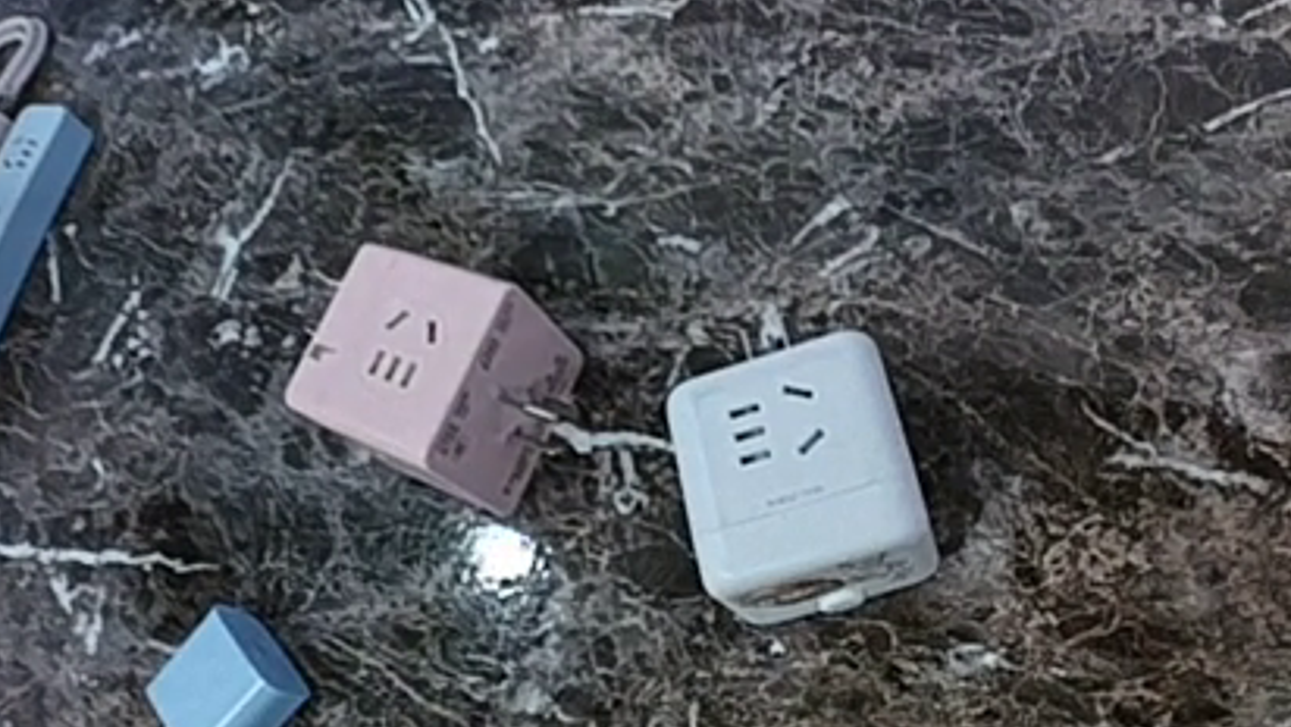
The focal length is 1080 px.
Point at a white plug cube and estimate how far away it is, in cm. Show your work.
Position in the image: (810, 524)
Opposite edges: (687, 516), (906, 452)
Size in the image = √((906 - 687)² + (516 - 452)²) = 228 px
Real size ≈ 5.6 cm
Distance from the camera = focal length × real size / size in the image = 1080 × 5.6 / 228 = 26.5 cm
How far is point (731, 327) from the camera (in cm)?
34.2
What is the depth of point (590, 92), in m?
0.406
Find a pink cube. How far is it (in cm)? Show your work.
Position in the image: (427, 355)
Opposite edges: (325, 311), (524, 411)
Size in the image = √((524 - 325)² + (411 - 311)²) = 223 px
Real size ≈ 6.9 cm
Distance from the camera = focal length × real size / size in the image = 1080 × 6.9 / 223 = 33.4 cm
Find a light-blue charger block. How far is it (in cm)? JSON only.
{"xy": [227, 690], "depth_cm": 32.0}
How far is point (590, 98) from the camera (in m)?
0.404
